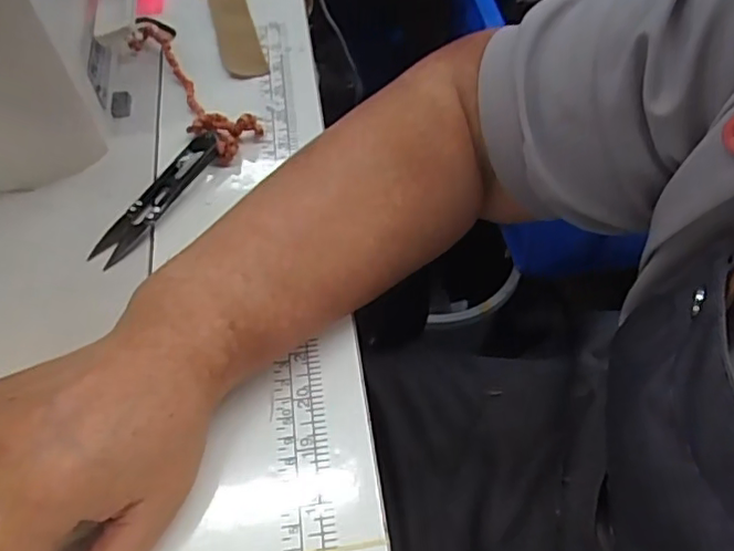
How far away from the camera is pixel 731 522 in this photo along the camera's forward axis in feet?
0.73

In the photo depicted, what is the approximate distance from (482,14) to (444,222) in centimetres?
46.4

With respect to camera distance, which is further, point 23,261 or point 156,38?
point 156,38

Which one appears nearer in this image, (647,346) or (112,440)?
(112,440)

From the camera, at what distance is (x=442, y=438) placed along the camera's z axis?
1.598 feet

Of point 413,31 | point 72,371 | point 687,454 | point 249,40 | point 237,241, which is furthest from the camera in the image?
point 413,31

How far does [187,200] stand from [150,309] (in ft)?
0.38

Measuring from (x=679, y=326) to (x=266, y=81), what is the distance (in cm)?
30.8

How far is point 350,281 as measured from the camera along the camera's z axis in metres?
0.32

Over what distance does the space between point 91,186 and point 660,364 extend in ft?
1.09

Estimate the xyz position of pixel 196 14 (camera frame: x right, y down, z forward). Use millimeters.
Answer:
(-131, -200, 498)

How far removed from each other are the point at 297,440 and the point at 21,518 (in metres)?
0.12

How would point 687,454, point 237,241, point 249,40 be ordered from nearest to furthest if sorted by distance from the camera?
point 687,454 < point 237,241 < point 249,40

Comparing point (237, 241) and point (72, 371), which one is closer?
point (72, 371)

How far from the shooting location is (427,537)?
447mm

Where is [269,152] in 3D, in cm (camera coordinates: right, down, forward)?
(-6.2, -7.9, 41.3)

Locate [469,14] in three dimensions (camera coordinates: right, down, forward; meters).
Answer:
(0.113, -0.289, 0.719)

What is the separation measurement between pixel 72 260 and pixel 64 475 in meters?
0.16

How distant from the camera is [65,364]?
27.5 cm

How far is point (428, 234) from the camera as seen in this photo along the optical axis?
34.4 centimetres

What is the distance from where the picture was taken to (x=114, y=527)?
25.9 centimetres

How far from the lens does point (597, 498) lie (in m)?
0.35

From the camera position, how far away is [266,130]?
0.41m
